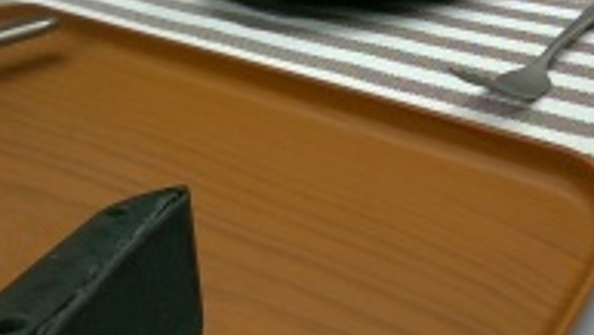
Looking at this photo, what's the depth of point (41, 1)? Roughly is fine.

46 cm

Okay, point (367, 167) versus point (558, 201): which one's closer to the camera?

Point (558, 201)

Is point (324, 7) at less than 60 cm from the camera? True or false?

True

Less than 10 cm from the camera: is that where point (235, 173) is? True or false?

False

